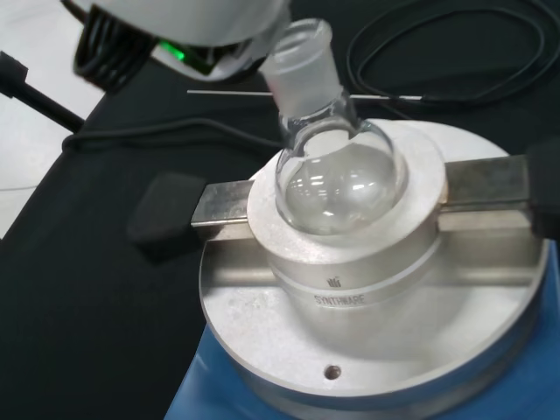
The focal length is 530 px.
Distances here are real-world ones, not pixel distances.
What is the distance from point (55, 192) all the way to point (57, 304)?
140 millimetres

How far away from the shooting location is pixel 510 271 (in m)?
0.190

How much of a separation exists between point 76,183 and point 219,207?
31.6 centimetres

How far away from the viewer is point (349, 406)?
0.610 ft

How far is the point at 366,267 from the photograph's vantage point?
7.28 inches

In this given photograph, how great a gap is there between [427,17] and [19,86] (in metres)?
0.409

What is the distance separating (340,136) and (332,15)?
41.6cm

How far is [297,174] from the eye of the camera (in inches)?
7.67

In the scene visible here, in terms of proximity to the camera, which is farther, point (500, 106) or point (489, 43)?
point (489, 43)

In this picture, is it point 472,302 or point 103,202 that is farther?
point 103,202

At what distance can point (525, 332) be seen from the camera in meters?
0.197

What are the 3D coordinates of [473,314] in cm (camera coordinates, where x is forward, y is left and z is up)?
(18.5, -6.6, -3.6)

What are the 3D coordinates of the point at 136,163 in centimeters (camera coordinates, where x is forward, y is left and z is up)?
(48.8, 13.3, 4.4)

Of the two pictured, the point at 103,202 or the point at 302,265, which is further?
the point at 103,202

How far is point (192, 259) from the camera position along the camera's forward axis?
1.254 feet

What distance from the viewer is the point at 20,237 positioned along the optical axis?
1.528 feet

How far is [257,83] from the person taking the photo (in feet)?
1.699
